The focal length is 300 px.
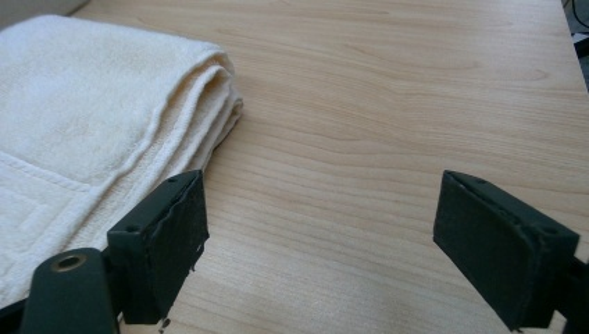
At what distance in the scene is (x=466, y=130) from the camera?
0.175 m

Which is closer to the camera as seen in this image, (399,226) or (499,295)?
(499,295)

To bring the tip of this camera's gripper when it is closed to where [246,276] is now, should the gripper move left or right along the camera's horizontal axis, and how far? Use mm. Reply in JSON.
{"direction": "left", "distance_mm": 30}

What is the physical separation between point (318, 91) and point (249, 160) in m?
0.072

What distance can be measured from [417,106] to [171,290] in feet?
0.568

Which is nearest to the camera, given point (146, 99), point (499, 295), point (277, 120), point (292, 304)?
point (499, 295)

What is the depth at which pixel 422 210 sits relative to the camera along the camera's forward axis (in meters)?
0.147

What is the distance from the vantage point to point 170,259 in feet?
0.236

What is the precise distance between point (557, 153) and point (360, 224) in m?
0.116

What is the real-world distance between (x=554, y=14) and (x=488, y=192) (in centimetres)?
26.1

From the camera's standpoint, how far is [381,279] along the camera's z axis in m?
0.129

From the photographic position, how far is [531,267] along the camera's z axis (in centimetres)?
6.1

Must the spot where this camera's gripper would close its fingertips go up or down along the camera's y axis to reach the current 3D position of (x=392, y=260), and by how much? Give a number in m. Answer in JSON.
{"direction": "down", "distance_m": 0.035}

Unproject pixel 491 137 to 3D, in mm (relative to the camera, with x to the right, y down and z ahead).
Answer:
(112, -17, 171)

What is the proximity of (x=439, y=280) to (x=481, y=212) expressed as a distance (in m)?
0.067

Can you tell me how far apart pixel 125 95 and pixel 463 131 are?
186mm

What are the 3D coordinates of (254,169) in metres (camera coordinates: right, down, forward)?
(-0.022, 0.001, 0.171)

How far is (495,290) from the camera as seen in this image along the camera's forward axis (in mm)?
70

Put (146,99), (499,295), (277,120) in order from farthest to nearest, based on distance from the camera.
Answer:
(277,120), (146,99), (499,295)

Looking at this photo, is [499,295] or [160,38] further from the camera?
[160,38]

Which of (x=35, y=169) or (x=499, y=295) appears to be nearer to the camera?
(x=499, y=295)

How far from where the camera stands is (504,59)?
8.33 inches

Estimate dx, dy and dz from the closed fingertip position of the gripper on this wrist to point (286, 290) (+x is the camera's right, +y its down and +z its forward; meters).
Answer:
(-0.012, 0.046, 0.017)

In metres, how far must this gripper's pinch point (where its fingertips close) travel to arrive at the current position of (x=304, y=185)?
0.049

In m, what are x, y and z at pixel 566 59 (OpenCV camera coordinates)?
(0.187, -0.074, 0.206)

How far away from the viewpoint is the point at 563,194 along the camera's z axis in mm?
146

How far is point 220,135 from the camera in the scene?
0.181 m
